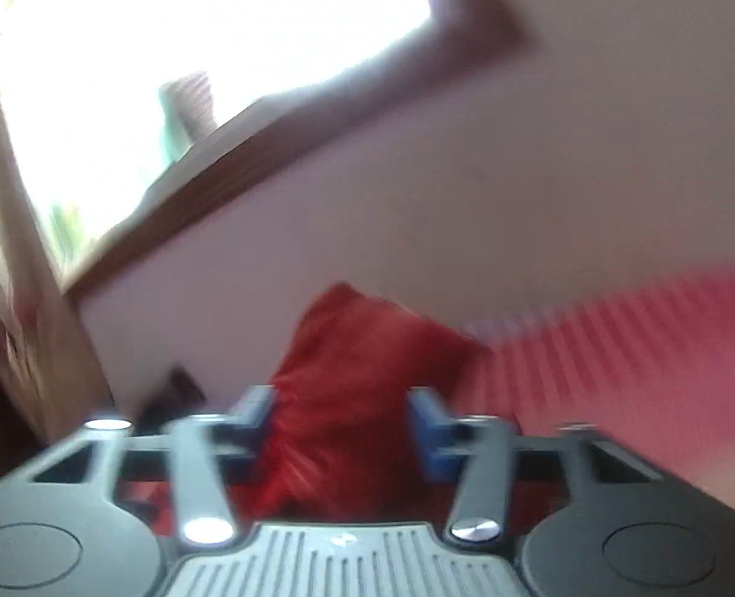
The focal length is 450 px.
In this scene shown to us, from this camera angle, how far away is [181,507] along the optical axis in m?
0.058

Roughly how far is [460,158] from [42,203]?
103.6cm

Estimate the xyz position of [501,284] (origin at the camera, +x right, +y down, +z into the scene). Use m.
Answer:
(0.173, -0.018, 0.567)

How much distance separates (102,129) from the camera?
2.774 ft

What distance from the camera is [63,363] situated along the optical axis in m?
0.928

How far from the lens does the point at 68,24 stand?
0.775 meters

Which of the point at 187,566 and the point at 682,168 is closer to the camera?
the point at 187,566

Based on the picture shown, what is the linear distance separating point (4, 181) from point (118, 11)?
498 millimetres

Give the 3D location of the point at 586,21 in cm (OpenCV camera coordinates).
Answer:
(27.8, -33.6, 43.3)

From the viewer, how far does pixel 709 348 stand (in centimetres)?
32.2

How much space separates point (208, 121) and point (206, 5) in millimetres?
231

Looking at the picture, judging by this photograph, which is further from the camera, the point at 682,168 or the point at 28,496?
the point at 682,168

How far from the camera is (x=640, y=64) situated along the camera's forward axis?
428 mm

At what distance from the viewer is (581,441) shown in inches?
3.11

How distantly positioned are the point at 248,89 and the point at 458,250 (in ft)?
1.489

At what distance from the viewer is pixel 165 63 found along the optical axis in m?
0.738

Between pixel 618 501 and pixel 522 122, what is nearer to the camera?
pixel 618 501

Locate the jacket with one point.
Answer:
(366, 370)
